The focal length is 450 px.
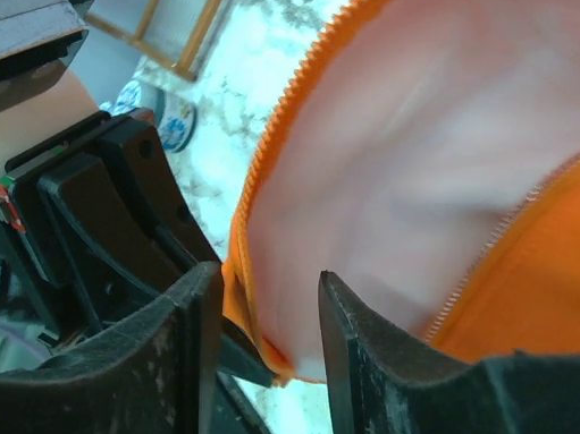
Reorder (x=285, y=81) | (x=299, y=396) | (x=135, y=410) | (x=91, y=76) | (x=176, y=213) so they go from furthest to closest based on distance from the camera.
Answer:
(x=91, y=76) → (x=285, y=81) → (x=299, y=396) → (x=176, y=213) → (x=135, y=410)

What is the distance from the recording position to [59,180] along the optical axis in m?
0.151

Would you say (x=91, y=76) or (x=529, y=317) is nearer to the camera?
(x=529, y=317)

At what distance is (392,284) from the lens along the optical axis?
0.186 meters

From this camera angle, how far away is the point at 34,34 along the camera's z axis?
0.126 m

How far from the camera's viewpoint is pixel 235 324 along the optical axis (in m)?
0.185

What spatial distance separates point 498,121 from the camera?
0.167m

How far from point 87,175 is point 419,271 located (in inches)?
5.32

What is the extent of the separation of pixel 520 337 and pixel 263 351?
10.2cm

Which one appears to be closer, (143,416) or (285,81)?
(143,416)

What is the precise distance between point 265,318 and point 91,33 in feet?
2.028

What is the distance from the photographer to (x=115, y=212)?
0.553ft

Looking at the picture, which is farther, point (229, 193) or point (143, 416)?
point (229, 193)

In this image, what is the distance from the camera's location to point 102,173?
0.537 feet

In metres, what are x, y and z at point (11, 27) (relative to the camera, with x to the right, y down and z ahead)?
(-0.078, -0.053, 0.122)

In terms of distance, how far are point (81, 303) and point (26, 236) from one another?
4.5cm

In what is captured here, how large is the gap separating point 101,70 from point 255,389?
541 millimetres

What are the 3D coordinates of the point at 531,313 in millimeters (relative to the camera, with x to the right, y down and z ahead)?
(93, 37, 171)

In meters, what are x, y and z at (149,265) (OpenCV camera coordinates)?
(-0.056, 0.020, 0.177)

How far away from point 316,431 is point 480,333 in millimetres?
173

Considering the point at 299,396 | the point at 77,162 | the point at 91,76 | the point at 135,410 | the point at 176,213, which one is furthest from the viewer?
the point at 91,76

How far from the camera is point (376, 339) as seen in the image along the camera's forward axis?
82mm

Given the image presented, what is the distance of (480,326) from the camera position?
181 millimetres
